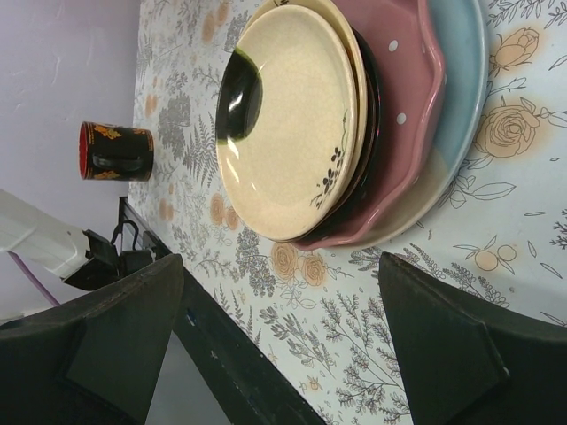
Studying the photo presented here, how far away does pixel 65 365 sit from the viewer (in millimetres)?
69

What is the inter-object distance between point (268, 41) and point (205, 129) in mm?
241

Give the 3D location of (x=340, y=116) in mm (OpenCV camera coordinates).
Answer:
(33, -58, 202)

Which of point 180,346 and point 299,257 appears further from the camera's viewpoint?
point 180,346

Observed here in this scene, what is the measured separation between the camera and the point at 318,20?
190mm

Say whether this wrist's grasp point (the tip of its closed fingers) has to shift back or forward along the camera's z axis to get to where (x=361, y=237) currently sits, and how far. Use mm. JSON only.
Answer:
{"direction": "forward", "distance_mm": 57}

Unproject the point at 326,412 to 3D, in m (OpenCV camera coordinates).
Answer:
(0.035, 0.159, 0.281)

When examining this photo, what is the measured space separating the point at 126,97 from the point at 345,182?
2.471ft

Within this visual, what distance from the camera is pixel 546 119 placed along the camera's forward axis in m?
0.159

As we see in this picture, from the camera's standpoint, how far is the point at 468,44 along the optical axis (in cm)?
17.5

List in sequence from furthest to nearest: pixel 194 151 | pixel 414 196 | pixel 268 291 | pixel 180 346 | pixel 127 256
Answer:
pixel 127 256, pixel 180 346, pixel 194 151, pixel 268 291, pixel 414 196

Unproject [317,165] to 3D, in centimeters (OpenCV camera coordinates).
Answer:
(2.1, -3.3, 22.2)

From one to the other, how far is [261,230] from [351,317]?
93 mm

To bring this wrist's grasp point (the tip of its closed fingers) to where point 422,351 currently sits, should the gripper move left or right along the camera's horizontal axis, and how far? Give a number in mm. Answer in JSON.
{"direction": "right", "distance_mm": 42}

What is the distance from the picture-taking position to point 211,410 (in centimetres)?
46.0

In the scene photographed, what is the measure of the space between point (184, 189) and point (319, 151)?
347 mm

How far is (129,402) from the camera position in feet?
0.318

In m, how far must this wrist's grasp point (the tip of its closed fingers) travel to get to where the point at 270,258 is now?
0.194

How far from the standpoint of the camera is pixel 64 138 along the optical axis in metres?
0.743

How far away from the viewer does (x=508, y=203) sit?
17.2 centimetres

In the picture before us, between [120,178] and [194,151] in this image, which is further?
[120,178]

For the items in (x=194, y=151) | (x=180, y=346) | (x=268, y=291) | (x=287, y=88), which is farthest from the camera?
(x=180, y=346)

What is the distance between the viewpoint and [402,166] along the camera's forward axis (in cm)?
19.5

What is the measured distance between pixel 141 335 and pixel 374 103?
154 millimetres

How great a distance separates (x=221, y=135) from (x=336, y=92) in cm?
12.4

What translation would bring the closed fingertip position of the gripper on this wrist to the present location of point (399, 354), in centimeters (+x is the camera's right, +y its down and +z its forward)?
(4.2, 3.0, -2.7)
